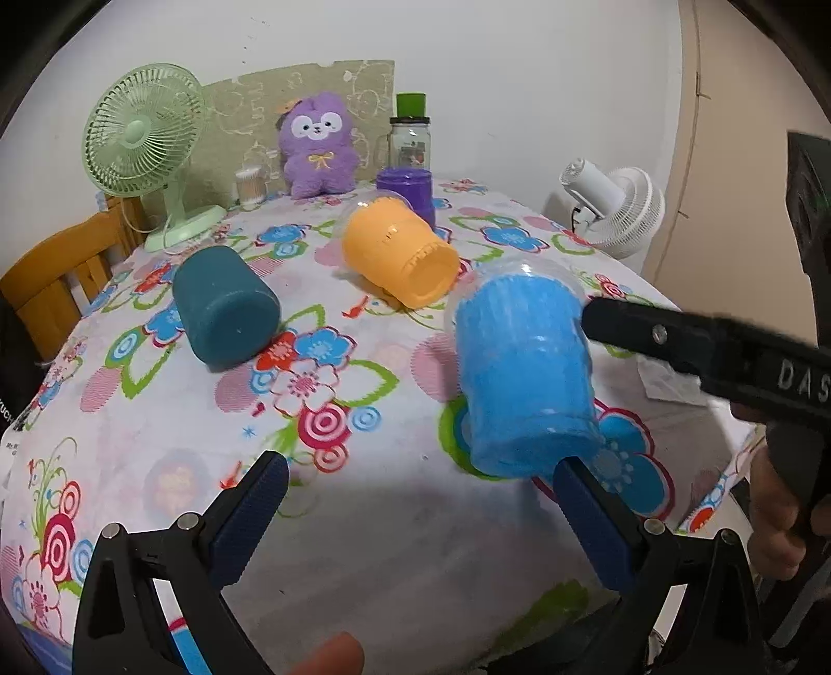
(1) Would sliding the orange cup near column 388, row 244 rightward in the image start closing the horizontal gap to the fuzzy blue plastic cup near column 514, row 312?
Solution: Yes
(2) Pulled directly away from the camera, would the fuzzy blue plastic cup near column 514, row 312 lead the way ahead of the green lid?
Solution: No
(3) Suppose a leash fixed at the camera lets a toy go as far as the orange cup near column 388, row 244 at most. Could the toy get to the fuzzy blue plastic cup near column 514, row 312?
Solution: Yes
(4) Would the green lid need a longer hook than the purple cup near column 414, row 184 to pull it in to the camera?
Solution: Yes
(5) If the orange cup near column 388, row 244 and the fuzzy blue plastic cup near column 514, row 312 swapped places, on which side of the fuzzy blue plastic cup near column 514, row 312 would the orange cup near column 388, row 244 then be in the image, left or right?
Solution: Right
